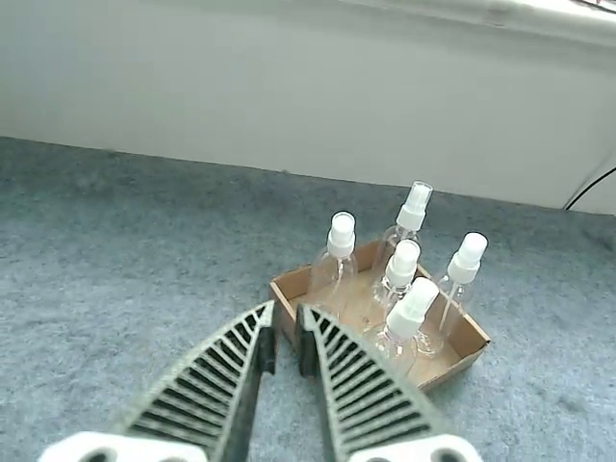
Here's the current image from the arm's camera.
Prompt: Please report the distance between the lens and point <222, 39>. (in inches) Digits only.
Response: 20.0

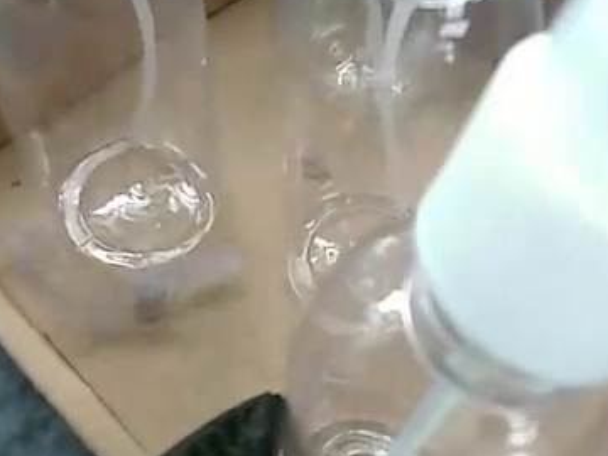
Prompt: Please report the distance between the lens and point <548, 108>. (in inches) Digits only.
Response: 2.2

